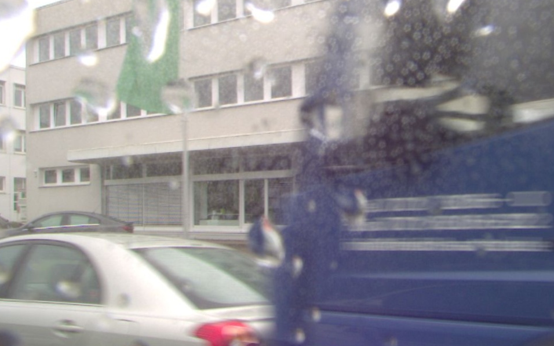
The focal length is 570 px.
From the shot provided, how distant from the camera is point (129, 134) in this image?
95.4ft

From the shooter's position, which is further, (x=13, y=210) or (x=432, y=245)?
(x=13, y=210)

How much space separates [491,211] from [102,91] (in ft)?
100

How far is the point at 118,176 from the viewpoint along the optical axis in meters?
30.8

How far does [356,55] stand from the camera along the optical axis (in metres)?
2.02

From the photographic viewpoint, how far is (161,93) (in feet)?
33.1

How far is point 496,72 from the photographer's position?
139 inches

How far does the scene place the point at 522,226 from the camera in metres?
1.59

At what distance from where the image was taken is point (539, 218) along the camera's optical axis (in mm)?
1478

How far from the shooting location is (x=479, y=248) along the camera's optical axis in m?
1.49

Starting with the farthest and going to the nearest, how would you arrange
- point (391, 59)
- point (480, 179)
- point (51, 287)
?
point (51, 287) → point (391, 59) → point (480, 179)

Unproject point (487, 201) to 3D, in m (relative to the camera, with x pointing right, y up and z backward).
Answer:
(0.57, -0.07, -1.50)

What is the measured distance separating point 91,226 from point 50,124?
1866 centimetres

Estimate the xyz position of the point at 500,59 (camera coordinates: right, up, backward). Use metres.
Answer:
(1.16, 0.56, -2.91)

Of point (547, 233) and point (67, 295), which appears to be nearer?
point (547, 233)

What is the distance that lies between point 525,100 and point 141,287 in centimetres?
261

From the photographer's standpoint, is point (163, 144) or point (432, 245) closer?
point (432, 245)

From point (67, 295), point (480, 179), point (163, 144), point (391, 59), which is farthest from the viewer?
point (163, 144)

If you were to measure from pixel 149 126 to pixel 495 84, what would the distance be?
26.1 metres

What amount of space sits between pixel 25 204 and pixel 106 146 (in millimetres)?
15768

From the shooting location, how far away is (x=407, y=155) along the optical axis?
1.68 m

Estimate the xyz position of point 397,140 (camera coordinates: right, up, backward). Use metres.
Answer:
(0.37, 0.09, -1.73)

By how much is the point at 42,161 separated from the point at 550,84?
108 ft
